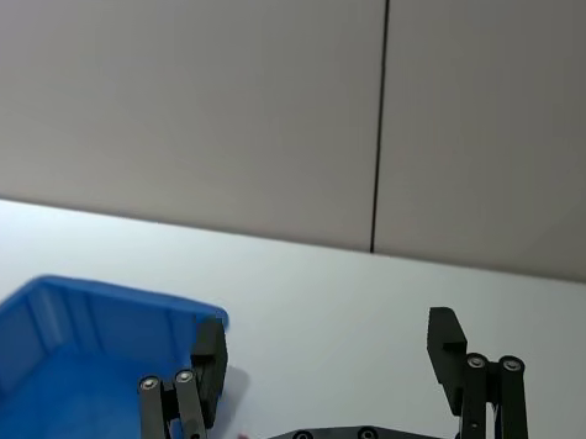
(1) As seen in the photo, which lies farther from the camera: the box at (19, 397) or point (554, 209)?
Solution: point (554, 209)
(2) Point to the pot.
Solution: pot not visible
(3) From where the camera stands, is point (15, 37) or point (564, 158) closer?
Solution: point (564, 158)
